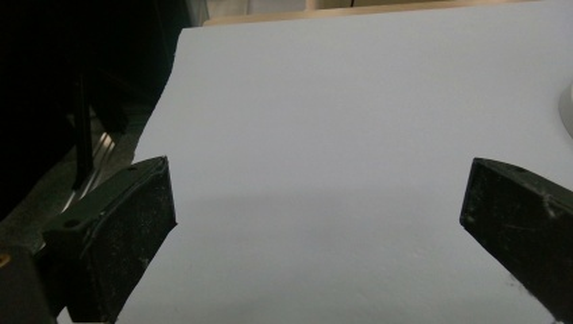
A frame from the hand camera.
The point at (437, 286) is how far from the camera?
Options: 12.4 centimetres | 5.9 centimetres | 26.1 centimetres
12.4 centimetres
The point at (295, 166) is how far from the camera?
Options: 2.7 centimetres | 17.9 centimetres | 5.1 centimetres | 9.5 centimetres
17.9 centimetres
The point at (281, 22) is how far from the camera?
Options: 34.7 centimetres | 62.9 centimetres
34.7 centimetres
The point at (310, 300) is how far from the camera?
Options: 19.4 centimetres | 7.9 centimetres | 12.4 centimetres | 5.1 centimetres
12.4 centimetres
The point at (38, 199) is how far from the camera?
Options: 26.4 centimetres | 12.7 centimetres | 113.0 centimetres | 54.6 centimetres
113.0 centimetres
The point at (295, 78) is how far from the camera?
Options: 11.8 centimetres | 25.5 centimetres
25.5 centimetres
